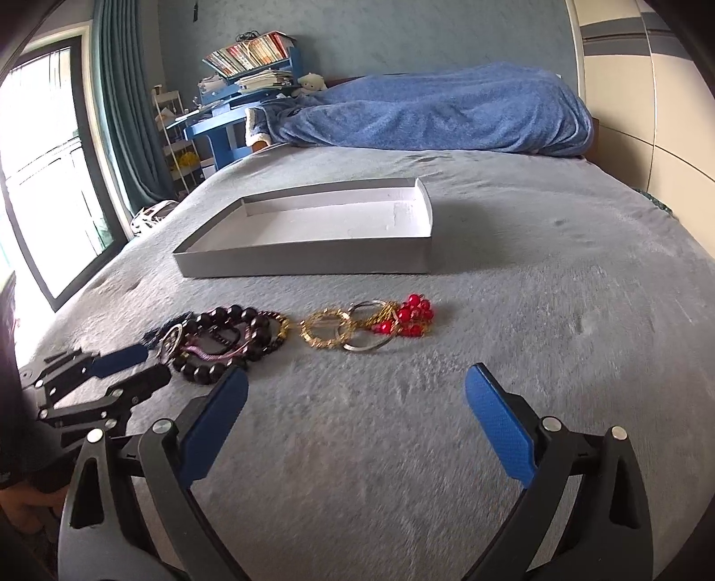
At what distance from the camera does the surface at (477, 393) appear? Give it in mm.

Approx. 98 millimeters.

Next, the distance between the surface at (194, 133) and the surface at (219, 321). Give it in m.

Approx. 1.823 meters.

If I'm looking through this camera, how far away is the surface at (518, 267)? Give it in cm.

Approx. 23.7 centimeters.

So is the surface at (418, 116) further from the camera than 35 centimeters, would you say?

Yes.

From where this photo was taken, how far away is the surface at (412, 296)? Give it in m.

Approx. 0.207 meters.

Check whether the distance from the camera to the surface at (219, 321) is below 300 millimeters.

Yes.

